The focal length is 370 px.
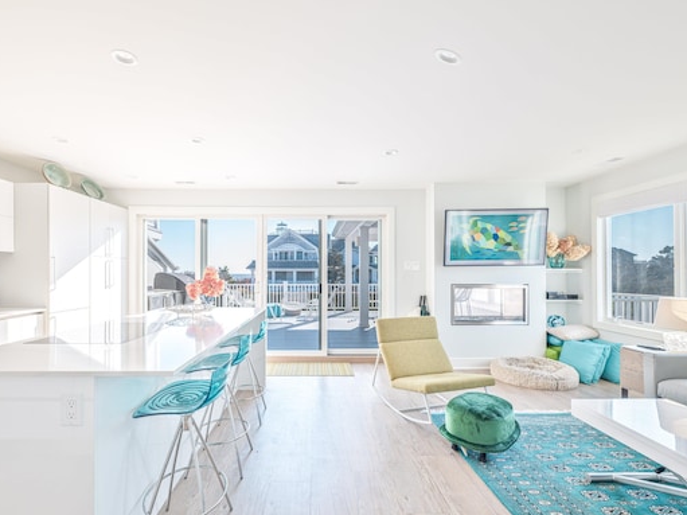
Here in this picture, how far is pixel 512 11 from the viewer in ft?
5.96

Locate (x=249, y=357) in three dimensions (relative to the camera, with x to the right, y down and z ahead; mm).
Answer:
(-898, 940, 3453)

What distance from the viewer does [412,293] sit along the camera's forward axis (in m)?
5.52

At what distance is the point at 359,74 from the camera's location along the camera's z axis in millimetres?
2316

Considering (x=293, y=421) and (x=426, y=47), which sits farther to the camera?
(x=293, y=421)

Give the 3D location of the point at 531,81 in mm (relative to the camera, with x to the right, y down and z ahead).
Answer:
(1165, -1101, 2476)

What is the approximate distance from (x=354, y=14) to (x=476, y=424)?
2.58 m

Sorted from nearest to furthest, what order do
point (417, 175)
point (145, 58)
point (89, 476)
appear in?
1. point (89, 476)
2. point (145, 58)
3. point (417, 175)

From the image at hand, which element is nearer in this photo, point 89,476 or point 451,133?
point 89,476

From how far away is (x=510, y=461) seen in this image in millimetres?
2628

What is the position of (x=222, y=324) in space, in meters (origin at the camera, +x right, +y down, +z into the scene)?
(-0.89, 0.49, 2.66)

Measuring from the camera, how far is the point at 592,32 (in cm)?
201

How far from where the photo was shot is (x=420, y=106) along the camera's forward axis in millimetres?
2789

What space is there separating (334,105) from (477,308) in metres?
3.60

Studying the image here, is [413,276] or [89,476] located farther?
[413,276]

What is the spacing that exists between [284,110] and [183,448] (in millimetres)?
2435

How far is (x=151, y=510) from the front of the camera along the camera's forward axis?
169 cm

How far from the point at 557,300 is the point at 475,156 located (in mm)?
2632

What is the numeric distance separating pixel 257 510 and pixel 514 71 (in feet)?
9.57

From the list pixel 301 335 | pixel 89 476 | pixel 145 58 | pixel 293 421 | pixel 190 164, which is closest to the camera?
pixel 89 476

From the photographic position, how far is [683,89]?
2.68 meters

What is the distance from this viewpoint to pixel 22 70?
2082mm

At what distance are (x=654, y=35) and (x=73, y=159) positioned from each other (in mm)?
4775
